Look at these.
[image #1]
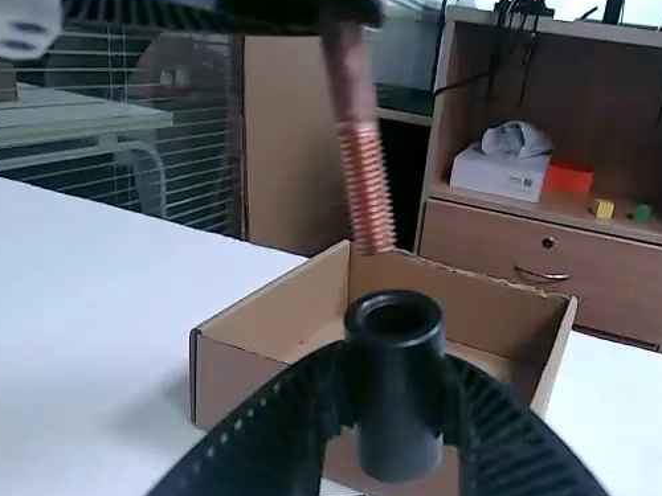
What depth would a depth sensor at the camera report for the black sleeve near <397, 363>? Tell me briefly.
The black sleeve near <397, 363> sits about 11.8cm away.
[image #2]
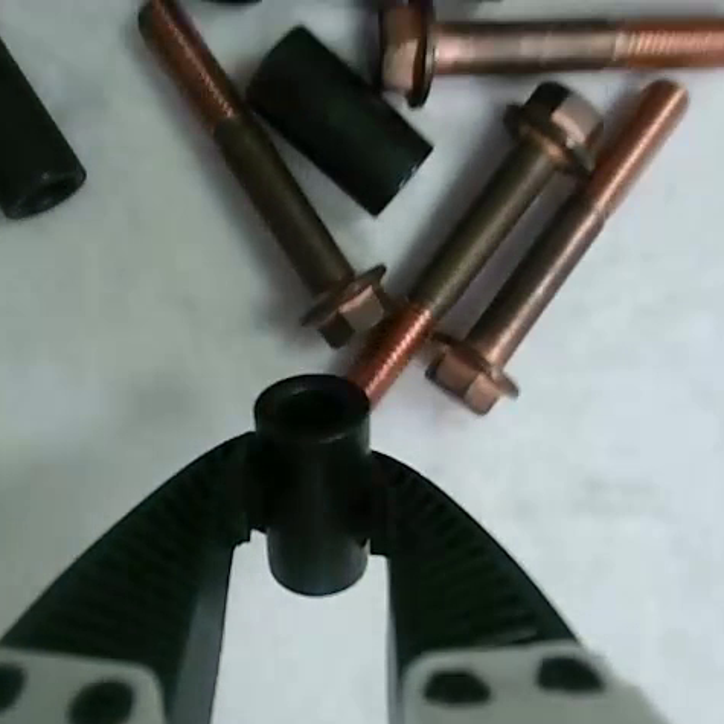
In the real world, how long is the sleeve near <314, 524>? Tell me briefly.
Roughly 4.2cm.
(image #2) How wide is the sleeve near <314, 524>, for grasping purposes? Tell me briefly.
1.8cm, roughly.
